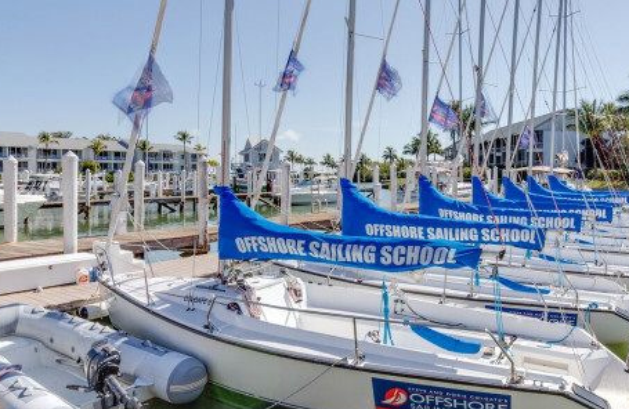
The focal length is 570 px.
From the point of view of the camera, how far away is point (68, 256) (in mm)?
11832

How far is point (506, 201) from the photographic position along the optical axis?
13.4 meters

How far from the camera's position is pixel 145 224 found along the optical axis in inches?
1245

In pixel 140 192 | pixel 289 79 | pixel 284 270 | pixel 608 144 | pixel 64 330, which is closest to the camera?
pixel 64 330

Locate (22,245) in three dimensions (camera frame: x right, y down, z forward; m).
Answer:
(-6.98, 0.96, 14.74)

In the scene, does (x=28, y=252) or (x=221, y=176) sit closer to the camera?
(x=221, y=176)

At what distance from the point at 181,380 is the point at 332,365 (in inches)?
80.9

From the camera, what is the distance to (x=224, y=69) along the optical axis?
379 inches

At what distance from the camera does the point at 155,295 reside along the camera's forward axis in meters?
9.18

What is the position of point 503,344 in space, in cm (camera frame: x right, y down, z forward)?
(217, 160, 638)

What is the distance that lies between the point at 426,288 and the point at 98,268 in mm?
5735

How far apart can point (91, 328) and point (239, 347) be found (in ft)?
8.09

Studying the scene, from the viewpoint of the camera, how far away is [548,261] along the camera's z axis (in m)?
12.4

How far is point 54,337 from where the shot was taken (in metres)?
8.56

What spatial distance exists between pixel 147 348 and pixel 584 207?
13862mm

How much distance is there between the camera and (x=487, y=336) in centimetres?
770

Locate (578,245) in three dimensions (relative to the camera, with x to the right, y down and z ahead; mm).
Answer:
(7192, 1115, 14886)

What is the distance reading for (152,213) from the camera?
1504 inches

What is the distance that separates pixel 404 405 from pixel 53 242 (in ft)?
37.7

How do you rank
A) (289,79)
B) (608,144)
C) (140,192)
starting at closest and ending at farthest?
(289,79)
(140,192)
(608,144)

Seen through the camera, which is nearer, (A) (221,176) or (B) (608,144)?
(A) (221,176)

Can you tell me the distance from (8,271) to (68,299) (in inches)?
48.2
